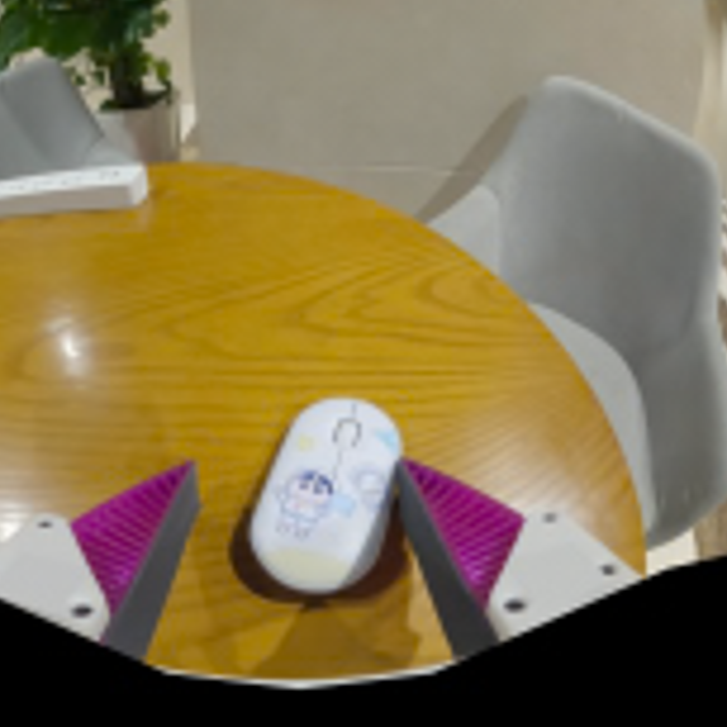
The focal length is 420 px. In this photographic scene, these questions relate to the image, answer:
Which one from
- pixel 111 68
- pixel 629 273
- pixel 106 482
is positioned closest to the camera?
pixel 106 482

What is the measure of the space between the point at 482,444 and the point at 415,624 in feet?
0.361

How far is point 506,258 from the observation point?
2.589 feet

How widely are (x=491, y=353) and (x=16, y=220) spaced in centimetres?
49.6

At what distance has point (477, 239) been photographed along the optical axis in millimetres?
689

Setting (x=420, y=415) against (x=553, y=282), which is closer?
(x=420, y=415)

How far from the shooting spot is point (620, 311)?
77.0 cm

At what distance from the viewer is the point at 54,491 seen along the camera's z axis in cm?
17.5

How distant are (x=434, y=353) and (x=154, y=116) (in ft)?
5.444

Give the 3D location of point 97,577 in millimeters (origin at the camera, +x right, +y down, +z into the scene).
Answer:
(-60, 55, 75)

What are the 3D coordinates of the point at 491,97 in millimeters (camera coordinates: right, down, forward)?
(305, -560, 741)

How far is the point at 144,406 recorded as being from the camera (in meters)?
0.221

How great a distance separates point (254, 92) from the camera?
66.7 centimetres

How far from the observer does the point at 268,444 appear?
21.9 cm

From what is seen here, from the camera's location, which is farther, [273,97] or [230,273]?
[273,97]

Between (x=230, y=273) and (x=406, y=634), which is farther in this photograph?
(x=230, y=273)

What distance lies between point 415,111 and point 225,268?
26.54 inches

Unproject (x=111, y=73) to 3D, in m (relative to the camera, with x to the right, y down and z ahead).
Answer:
(-0.943, -1.110, 1.089)

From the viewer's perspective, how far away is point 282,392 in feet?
0.793

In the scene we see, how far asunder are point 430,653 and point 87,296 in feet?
1.079

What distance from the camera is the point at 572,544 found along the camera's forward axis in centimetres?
9.3

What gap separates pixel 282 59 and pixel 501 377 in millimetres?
718

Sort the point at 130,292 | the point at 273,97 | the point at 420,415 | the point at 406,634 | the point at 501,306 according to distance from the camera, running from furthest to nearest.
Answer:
1. the point at 273,97
2. the point at 501,306
3. the point at 130,292
4. the point at 420,415
5. the point at 406,634
